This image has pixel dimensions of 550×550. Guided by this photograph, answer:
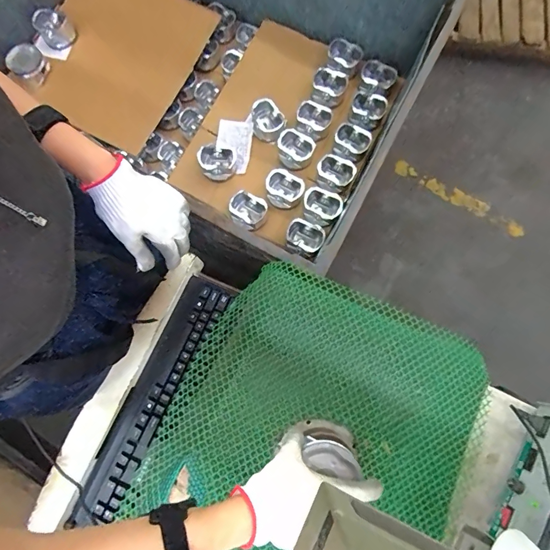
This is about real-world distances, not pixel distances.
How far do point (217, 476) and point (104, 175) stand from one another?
433 mm

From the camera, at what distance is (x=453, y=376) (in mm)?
570

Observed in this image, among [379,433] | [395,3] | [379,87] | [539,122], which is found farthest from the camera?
[539,122]

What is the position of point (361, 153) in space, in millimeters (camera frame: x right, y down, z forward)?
(232, -328, 994)

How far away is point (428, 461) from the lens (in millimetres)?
550

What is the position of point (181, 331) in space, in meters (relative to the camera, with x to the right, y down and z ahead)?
(-0.170, 0.102, 0.668)

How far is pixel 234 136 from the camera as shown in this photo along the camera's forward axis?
3.401ft

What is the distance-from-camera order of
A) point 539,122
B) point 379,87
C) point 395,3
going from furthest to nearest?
point 539,122 → point 379,87 → point 395,3

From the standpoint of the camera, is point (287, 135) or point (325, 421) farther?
point (287, 135)

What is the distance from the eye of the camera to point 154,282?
1.912 feet

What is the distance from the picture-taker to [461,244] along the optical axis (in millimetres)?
1523

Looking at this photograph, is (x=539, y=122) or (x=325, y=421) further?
(x=539, y=122)

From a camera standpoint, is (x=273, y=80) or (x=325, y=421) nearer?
(x=325, y=421)

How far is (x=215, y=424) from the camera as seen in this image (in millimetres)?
549

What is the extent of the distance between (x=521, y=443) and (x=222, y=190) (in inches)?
33.72

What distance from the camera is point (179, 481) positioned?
53.5 centimetres

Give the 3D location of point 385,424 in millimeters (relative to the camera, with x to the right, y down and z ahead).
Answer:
(165, 224, 552)

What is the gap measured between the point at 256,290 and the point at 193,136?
66.5cm

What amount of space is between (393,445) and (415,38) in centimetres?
95.9

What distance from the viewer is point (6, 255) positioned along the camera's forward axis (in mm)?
256

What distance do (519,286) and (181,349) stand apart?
4.514 feet

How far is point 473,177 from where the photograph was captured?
4.843 ft

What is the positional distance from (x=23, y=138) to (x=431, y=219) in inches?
56.74
